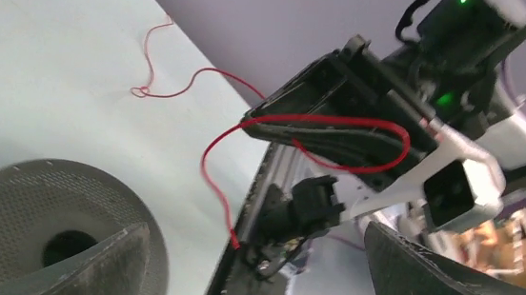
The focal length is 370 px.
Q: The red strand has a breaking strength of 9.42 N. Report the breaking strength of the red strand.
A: 9.42 N
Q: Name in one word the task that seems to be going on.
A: Threading
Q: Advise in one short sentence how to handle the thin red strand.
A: Grip it gently and move it slowly so it doesn't snag or tangle.
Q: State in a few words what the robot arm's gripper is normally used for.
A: Grasping and moving objects
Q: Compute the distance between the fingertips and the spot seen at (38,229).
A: 0.259 meters
